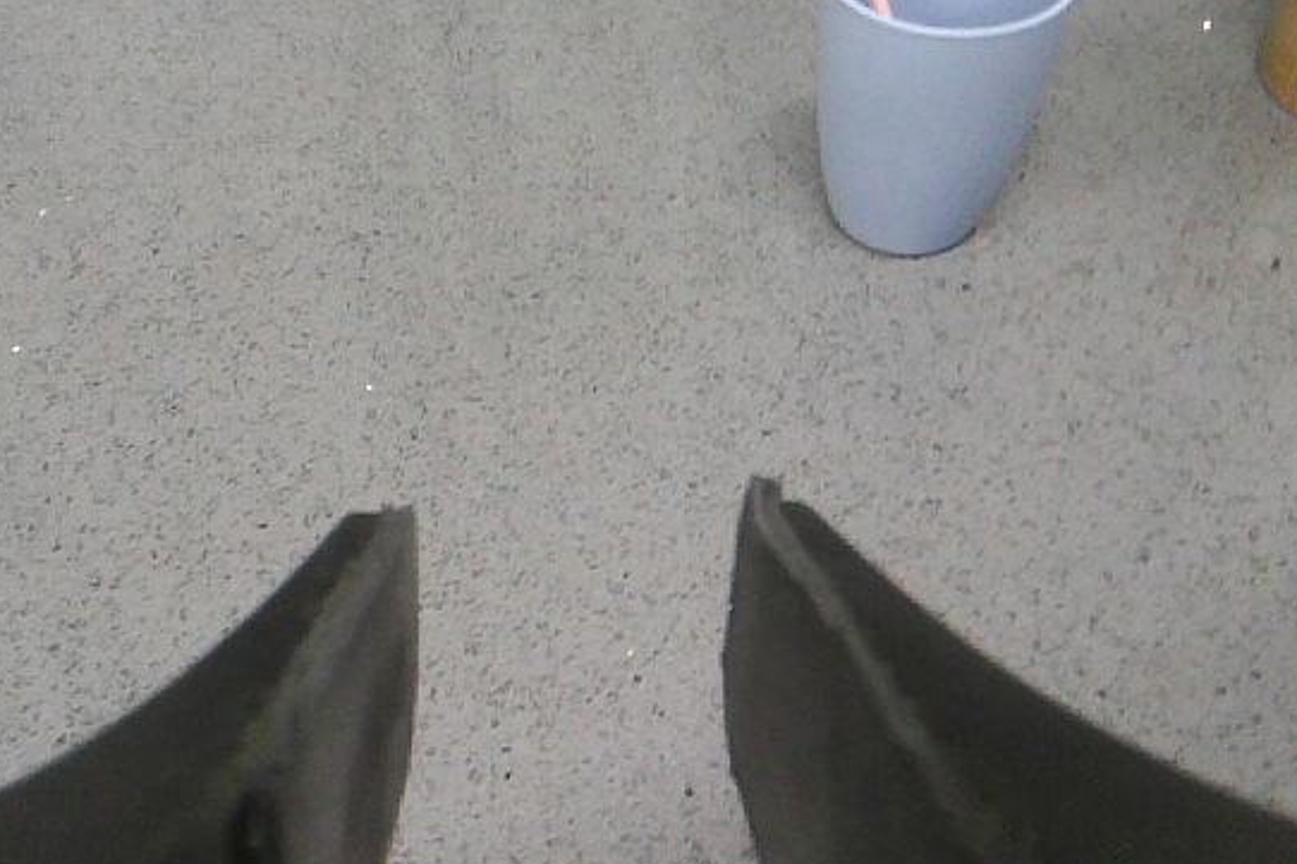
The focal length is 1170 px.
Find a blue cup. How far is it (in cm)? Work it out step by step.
Pixel: (932, 92)
Opposite edges: (819, 76), (1049, 76)
Size in the image = 1049 − 819 = 230 px
Actual size ≈ 7.0 cm
Distance from the camera = focal length × actual size ÷ size in the image = 1170 × 7.0 ÷ 230 = 35.6 cm
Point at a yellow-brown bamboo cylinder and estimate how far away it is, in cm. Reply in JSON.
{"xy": [1293, 61], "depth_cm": 45.8}
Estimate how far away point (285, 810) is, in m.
0.08
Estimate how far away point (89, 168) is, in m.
0.50
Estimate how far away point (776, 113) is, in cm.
49.2
